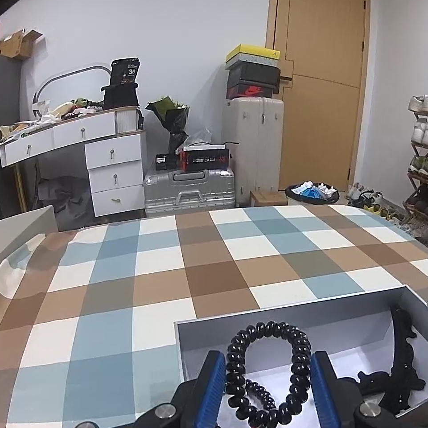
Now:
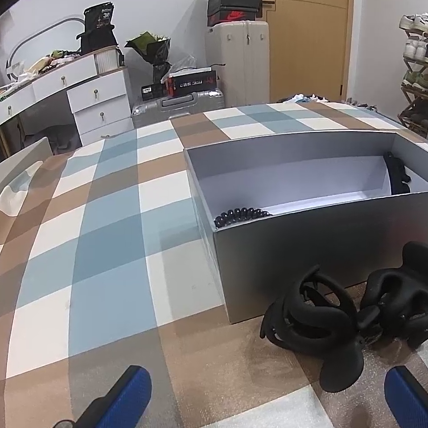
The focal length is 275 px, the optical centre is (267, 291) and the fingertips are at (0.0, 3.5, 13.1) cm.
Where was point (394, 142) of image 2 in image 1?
[402, 296]
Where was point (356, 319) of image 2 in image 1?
out of view
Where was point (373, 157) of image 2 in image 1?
[377, 313]
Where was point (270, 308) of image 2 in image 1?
out of view
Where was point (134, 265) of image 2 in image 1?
[124, 420]
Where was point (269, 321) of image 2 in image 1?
out of view
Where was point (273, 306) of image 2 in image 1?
out of view
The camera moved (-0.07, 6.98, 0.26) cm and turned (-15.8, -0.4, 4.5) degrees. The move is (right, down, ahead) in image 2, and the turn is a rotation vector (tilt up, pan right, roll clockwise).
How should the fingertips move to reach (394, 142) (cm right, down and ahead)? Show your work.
In image 1: (402, 296)
Lens distortion: too large to triangulate
Depth ≈ 19.8 cm
Right of the camera ≈ 11.2 cm
Down from the camera ≈ -13.2 cm
From the fingertips = (right, down, depth) - fingertips = (11.2, -13.2, 19.8) - (0.0, 3.5, 13.1) = (11.2, -16.7, 6.7) cm
Between the fingers? no
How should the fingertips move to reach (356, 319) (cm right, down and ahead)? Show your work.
In image 1: out of view, so can't triangulate
Depth ≈ 11.4 cm
Right of the camera ≈ 3.9 cm
Down from the camera ≈ 1.2 cm
From the fingertips = (right, down, depth) - fingertips = (3.9, 1.2, 11.4) - (0.0, 3.5, 13.1) = (3.9, -2.3, -1.7) cm
Between the fingers? no
